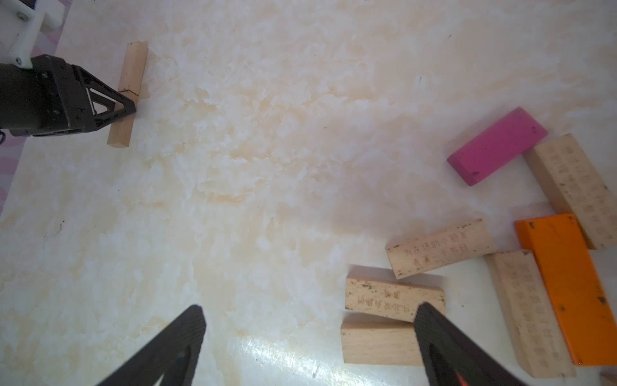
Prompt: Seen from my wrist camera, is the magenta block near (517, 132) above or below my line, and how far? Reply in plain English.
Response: 5.3 cm up.

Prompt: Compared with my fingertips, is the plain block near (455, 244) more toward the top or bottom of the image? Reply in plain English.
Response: The plain block near (455, 244) is closer to the top edge than the fingertips.

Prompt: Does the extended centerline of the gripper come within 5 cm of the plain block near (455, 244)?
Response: No.

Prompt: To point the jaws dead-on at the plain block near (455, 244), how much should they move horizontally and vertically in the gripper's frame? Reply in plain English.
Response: You'd move 11.5 cm right and 2.1 cm down.

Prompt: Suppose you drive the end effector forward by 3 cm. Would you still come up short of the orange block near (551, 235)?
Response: Yes.

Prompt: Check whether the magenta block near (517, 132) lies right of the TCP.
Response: Yes.

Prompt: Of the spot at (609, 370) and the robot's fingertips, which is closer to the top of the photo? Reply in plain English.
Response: The robot's fingertips are nearer the top of the photo than the spot at (609, 370).

